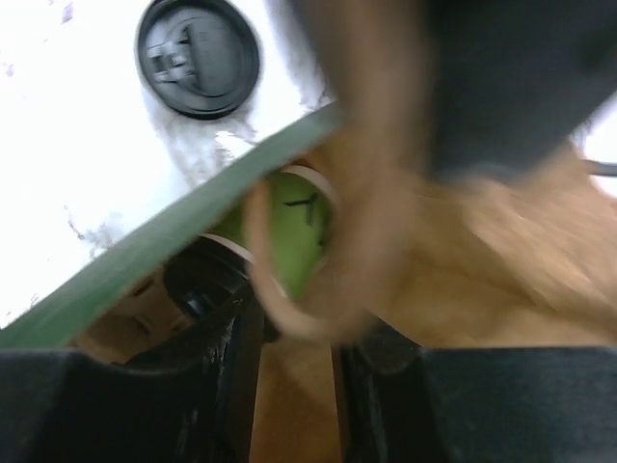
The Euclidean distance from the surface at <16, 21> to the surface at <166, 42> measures 4.2 inches.
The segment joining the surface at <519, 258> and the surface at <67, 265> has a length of 12.5 inches.
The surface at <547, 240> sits 4.9 inches from the camera.
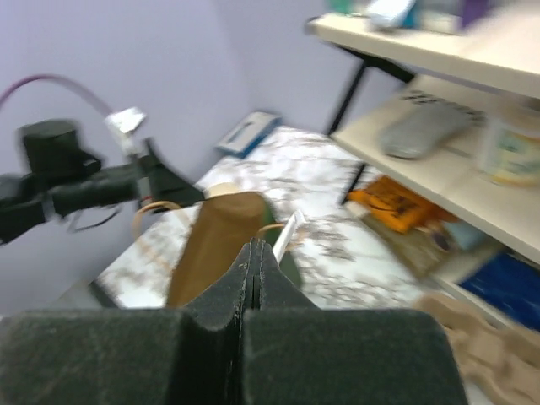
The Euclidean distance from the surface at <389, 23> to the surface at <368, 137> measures 8.8 inches.
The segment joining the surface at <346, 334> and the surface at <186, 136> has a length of 40.0 inches.
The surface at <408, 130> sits 20.8 inches from the camera.
